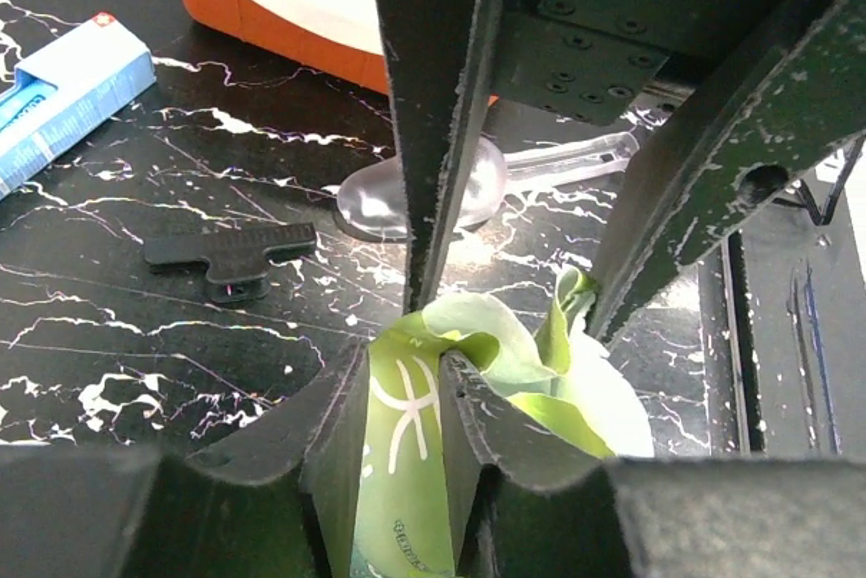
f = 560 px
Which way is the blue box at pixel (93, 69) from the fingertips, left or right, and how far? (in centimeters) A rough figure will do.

Left: 18 centimeters

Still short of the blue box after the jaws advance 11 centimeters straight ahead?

Yes

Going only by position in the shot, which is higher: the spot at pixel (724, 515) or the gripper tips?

The gripper tips

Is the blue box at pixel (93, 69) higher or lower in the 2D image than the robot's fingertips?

Higher

